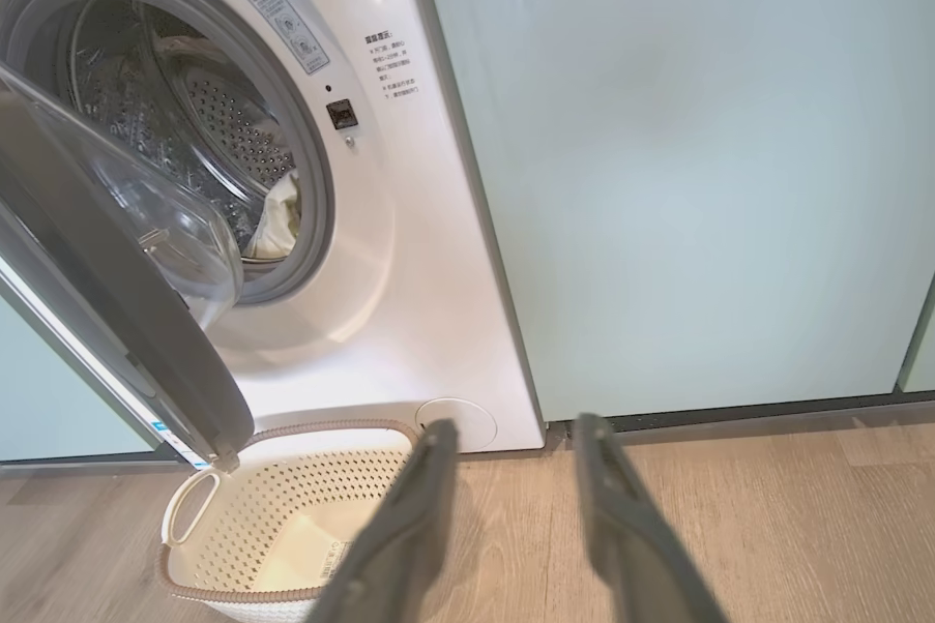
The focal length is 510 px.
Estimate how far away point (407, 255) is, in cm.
50.3
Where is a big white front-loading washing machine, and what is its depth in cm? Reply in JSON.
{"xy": [366, 334], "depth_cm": 58.0}
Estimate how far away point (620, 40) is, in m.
0.366
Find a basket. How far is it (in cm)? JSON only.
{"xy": [251, 562], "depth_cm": 65.4}
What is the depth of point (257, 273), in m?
0.570
